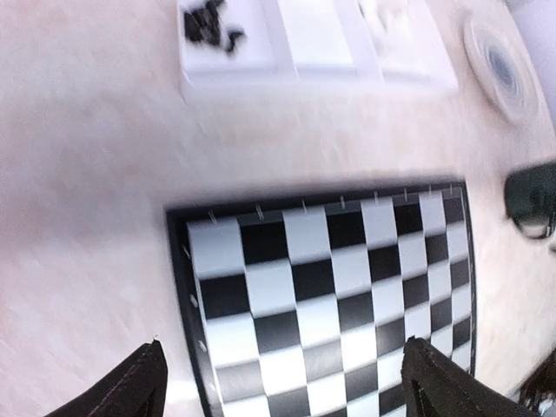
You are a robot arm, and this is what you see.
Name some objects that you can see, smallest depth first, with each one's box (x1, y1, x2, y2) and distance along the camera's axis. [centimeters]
- black and white chessboard: [168, 182, 475, 417], 21.8 cm
- black chess piece: [184, 12, 202, 43], 22.0 cm
- black chess piece: [202, 10, 222, 48], 22.2 cm
- black chess piece: [225, 30, 246, 56], 22.9 cm
- white compartment tray: [177, 0, 457, 99], 25.0 cm
- dark green object: [505, 162, 556, 239], 28.9 cm

